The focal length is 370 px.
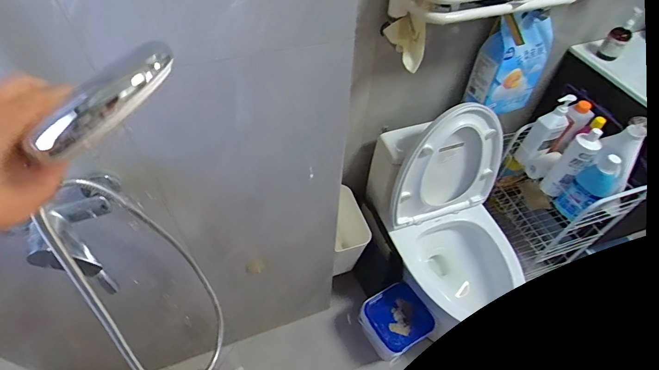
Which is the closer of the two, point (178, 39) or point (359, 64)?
point (178, 39)

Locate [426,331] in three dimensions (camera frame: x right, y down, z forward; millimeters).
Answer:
(326, 495, 1248)

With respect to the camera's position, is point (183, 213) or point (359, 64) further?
point (359, 64)

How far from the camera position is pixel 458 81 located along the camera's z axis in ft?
3.975

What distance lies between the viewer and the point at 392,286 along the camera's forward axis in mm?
1341

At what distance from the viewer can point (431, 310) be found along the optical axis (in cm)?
124.6

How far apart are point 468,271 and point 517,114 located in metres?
0.582

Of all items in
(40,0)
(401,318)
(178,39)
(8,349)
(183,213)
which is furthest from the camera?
(401,318)

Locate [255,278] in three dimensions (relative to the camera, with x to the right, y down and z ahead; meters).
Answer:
(-0.221, 0.278, 1.104)

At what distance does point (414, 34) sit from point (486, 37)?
0.842ft

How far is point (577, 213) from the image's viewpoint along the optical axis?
3.778ft

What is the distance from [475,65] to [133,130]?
0.921m

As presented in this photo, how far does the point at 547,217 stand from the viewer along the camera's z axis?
1.425 meters

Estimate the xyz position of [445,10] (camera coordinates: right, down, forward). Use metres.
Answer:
(0.256, -0.384, 0.814)

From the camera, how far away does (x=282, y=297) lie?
127.8 centimetres

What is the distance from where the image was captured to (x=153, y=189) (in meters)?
0.704

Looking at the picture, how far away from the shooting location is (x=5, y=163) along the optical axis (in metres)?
0.231

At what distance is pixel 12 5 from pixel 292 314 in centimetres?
120.5

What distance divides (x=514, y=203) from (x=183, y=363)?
1.375 m

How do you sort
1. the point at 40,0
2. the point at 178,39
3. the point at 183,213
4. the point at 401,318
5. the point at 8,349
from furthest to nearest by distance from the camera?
the point at 401,318 → the point at 8,349 → the point at 183,213 → the point at 178,39 → the point at 40,0

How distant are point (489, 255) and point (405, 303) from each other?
13.63 inches

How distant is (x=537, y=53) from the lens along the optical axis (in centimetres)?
108.2

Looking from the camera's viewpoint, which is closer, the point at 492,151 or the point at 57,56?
the point at 57,56
